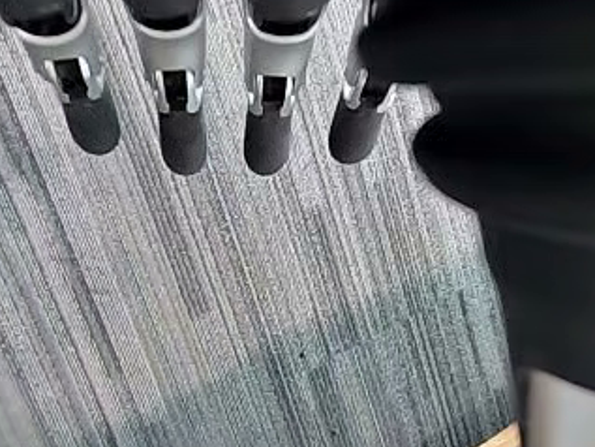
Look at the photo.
In this photo, of the surface at (393, 66) and the surface at (77, 431), the one closer to the camera is the surface at (393, 66).
Ranking the surface at (535, 432) and the surface at (194, 339) by depth, the farther comes out as the surface at (194, 339).
Relative to the camera, the surface at (136, 308) sits at a depth of 603 millimeters.
From the lens, the surface at (27, 40) is about 123 millimeters away.
The distance from the camera to the surface at (14, 94) comes out to 555 millimeters.
Straight-line distance, the surface at (77, 431) to the surface at (136, 308): 139 millimeters.
